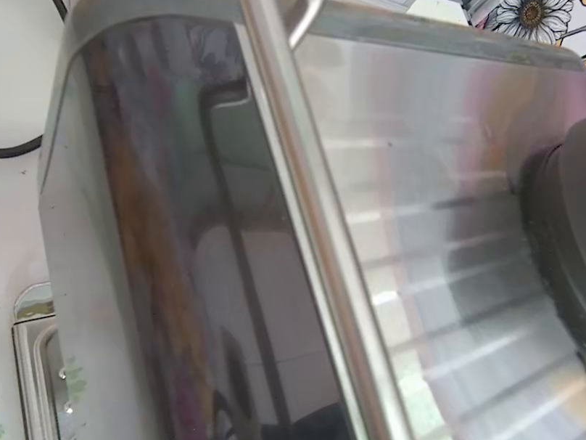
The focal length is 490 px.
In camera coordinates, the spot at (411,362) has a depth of 10 cm.
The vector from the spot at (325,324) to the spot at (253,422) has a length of 2 cm.
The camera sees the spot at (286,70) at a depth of 9 cm.
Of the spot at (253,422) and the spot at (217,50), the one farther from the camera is the spot at (217,50).
